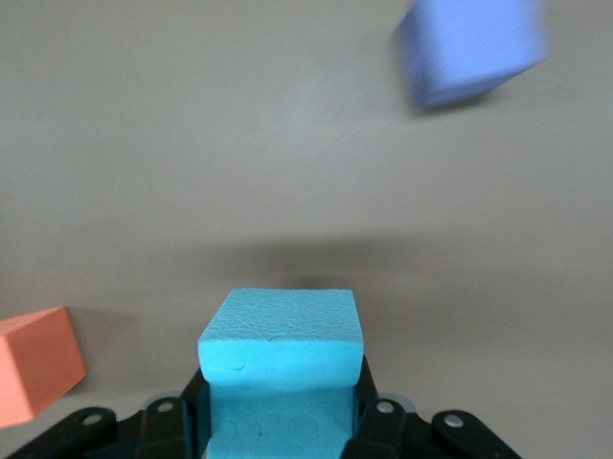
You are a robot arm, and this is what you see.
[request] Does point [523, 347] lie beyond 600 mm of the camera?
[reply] no
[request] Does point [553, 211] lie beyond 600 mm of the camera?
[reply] no
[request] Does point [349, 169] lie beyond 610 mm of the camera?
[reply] no
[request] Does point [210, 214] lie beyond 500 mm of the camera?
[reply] no
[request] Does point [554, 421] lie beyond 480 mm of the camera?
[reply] no
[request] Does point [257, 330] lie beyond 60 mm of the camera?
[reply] yes
